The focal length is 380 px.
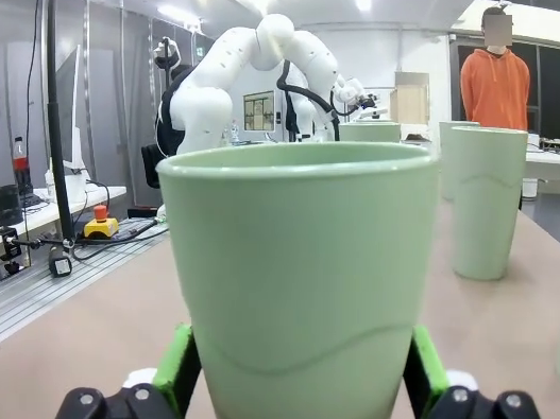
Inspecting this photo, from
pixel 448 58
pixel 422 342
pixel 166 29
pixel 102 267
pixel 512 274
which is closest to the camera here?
pixel 422 342

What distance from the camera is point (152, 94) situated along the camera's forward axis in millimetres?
4735

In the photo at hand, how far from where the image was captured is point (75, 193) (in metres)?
1.062

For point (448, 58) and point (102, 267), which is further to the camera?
point (448, 58)

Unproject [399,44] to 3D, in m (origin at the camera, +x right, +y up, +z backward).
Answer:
(1.884, 2.631, -5.474)

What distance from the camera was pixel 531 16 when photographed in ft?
14.855

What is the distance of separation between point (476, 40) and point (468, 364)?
640.5 cm

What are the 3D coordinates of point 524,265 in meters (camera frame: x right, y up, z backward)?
(0.309, -0.069, -0.412)

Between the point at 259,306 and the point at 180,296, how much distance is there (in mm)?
328

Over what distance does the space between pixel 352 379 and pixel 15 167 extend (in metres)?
1.530

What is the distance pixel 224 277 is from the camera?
0.079 m

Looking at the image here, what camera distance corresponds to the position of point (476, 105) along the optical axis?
211.1 centimetres

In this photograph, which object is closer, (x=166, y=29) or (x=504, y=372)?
(x=504, y=372)

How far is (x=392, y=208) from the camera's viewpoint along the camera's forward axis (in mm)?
75

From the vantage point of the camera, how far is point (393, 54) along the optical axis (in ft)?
18.150

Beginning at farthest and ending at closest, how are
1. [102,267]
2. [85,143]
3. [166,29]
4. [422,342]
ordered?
[166,29]
[85,143]
[102,267]
[422,342]

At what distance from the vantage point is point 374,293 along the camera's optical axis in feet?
0.259

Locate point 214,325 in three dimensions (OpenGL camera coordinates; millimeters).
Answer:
(-16, -27, -87)

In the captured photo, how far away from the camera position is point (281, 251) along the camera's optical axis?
2.89 inches

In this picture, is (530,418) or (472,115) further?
(472,115)

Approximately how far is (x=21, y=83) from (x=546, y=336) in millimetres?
3902

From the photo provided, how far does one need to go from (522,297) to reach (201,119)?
2.590 feet

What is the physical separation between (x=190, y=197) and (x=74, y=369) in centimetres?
25.9
